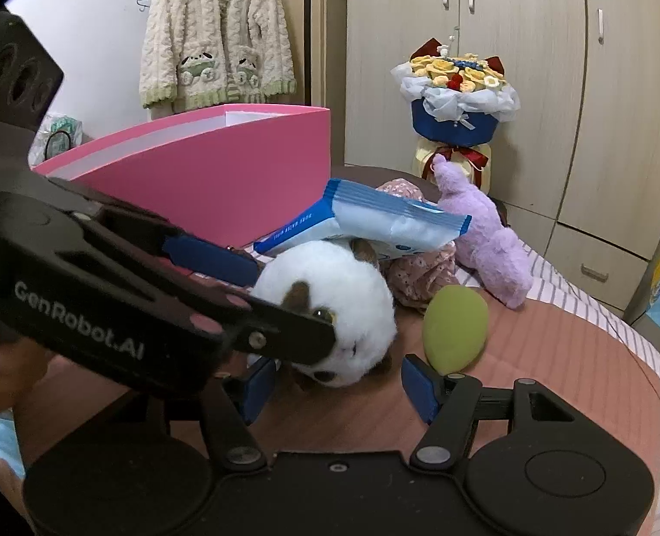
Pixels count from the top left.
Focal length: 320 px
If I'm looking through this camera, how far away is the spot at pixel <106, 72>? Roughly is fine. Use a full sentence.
The estimated depth of the spot at pixel <106, 72> from the camera is 100 cm.
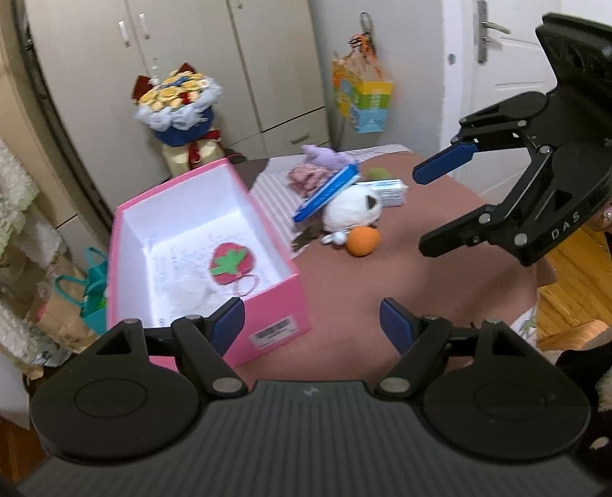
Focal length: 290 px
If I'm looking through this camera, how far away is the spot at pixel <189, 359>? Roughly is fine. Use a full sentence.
The estimated depth of the spot at pixel <189, 359> from the camera is 7 cm.
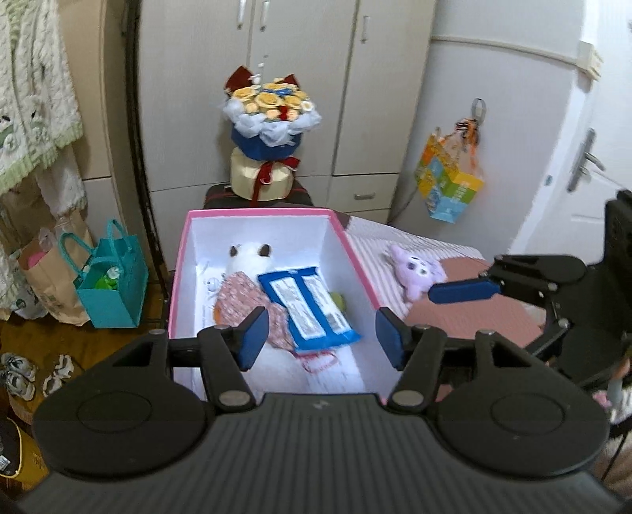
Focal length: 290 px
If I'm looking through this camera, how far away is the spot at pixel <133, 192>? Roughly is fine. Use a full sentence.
The estimated depth of the spot at pixel <133, 192> from the camera is 108 cm.
